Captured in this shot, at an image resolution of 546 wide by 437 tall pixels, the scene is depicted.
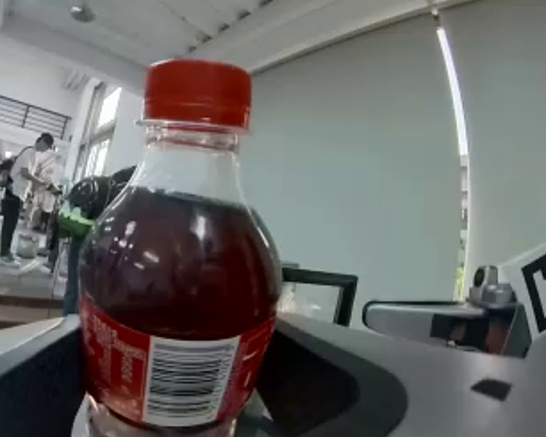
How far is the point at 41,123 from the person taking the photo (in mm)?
3255

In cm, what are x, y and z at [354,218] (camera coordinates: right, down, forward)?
(46.3, 0.4, 162.9)

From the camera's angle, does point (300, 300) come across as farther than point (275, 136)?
No

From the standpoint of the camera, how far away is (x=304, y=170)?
183.7cm

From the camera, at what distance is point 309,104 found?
6.034 feet

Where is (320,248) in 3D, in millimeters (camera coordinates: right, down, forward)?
(287, 183, 1732)

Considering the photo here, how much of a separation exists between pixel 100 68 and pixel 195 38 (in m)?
1.084

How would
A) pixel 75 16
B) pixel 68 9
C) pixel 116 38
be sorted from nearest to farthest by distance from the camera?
1. pixel 75 16
2. pixel 68 9
3. pixel 116 38

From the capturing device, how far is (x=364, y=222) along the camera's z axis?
5.222 feet

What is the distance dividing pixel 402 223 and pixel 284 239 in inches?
28.92

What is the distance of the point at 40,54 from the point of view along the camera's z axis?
1.651 meters

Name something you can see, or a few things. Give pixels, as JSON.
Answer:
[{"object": "bottle", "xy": [177, 296]}]

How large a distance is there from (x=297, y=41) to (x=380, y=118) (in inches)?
32.23

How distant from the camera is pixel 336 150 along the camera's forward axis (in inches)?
67.68

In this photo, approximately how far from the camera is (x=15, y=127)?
9.495ft

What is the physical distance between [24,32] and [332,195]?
3008 mm

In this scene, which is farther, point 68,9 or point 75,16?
point 68,9

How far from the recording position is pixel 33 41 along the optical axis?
4.907ft
